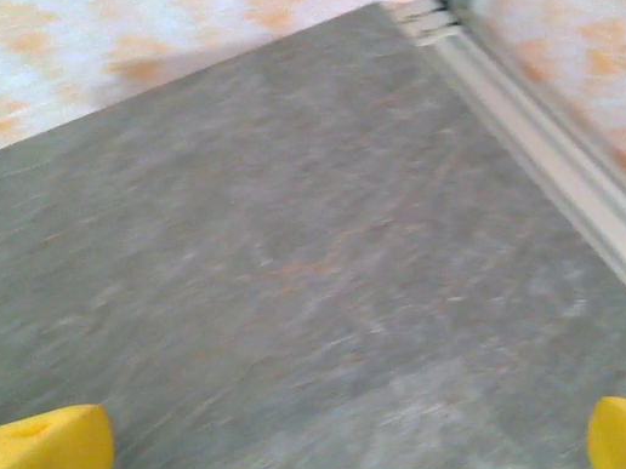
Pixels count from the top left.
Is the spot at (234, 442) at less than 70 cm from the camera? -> Yep
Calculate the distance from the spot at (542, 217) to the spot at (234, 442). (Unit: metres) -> Roughly 0.274 m
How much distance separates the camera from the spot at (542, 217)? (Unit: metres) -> Roughly 0.351 m
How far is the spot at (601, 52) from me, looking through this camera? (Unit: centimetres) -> Roughly 39.3 cm
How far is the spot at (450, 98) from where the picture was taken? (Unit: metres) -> Roughly 0.429 m
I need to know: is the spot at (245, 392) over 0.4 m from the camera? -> Nope
